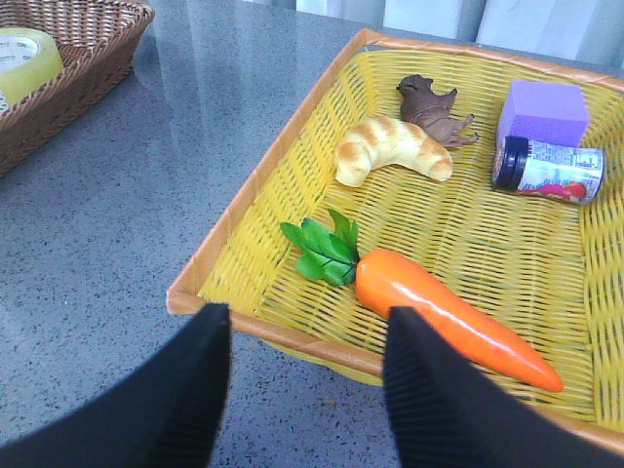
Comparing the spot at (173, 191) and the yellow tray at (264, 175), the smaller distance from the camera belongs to the yellow tray at (264, 175).
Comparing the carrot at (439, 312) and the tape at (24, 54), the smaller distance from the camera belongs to the carrot.
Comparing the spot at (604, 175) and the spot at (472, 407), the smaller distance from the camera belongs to the spot at (472, 407).
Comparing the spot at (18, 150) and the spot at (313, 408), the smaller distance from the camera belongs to the spot at (313, 408).
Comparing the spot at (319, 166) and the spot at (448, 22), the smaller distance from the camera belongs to the spot at (319, 166).
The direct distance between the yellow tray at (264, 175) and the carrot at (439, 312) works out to 0.15m.
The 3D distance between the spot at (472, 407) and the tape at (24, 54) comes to 0.56m.
